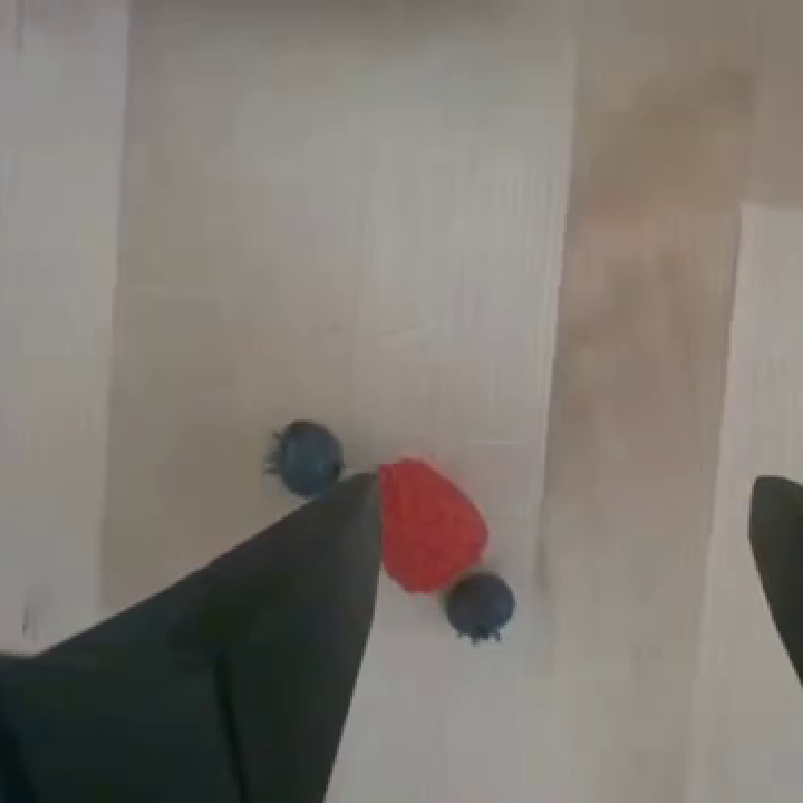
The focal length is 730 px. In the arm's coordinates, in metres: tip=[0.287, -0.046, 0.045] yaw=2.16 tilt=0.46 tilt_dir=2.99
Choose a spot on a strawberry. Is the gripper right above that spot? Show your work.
Strawberry: at (431, 529)
Spot straight below the gripper: (463, 484)
Offset right in the picture ≈ -0.008 m
Offset up in the picture ≈ -0.009 m
Picture right, in the arm's axes = (cos(yaw), sin(yaw)) = (cos(2.16), sin(2.16)) = (-0.556, 0.831)
Picture up, in the arm's axes = (-sin(yaw), cos(yaw)) = (-0.831, -0.556)
Move = offset right × picture right + offset up × picture up = -0.008 × (-0.556, 0.831) + (-0.009) × (-0.831, -0.556) = (0.012, -0.002) m
New position = tip + move = (0.287, -0.046) + (0.012, -0.002) = (0.299, -0.048) m
Distance to move = √(0.012² + (-0.002)²) = 0.012 m
Lined up (within 0.02 m)? 0.012 < 0.02, so yes
